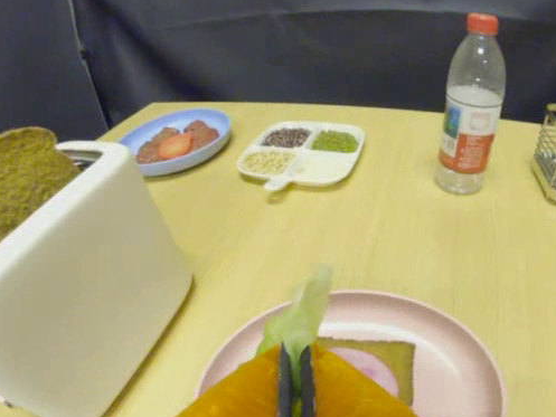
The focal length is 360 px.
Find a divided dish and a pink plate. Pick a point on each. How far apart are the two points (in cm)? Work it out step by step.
Divided dish: at (303, 152), depth ≈ 48.7 cm
Pink plate: at (451, 362), depth ≈ 21.7 cm
Difference across the image ≈ 22.9 cm
Depth difference = 48.7 - 21.7 = 27.0 cm
Straight-line distance = √(difference across the image² + depth difference²) = √(22.9² + 27.0²) = 35.4 cm
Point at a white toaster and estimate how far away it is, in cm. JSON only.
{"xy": [55, 294], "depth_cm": 16.6}
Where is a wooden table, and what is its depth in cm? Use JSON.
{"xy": [537, 259], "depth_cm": 30.6}
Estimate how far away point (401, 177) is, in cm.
44.9
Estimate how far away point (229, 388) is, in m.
0.100
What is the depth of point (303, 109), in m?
0.659
